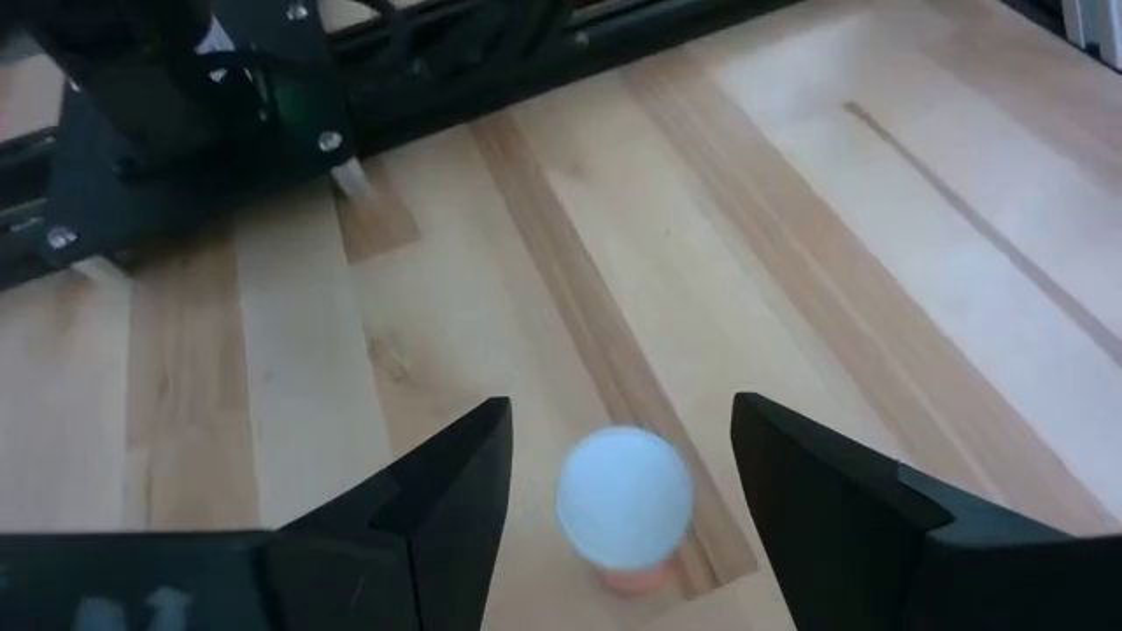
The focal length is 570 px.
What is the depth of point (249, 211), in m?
0.249
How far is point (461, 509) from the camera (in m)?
0.075
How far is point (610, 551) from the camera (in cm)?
10.1
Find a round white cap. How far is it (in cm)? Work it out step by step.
Pixel: (624, 505)
Edges: (601, 575), (646, 429)
Apparent size = √((646 - 601)² + (575 - 429)²) = 153 px
Physical size ≈ 2.8 cm
Depth = focal length × physical size / apparent size = 570 × 2.8 / 153 = 10.4 cm
